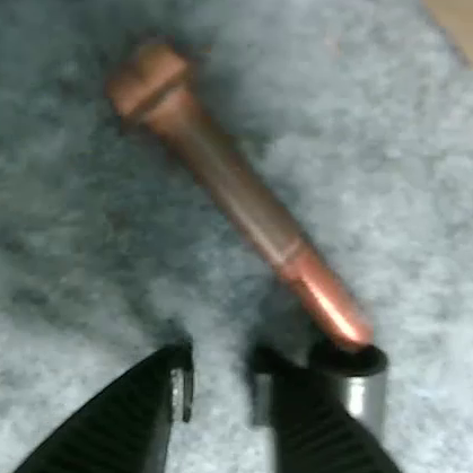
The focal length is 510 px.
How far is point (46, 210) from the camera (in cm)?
9.9
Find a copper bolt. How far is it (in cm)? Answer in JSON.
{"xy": [150, 94], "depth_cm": 8.2}
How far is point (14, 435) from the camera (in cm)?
11.8
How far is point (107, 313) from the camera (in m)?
0.107
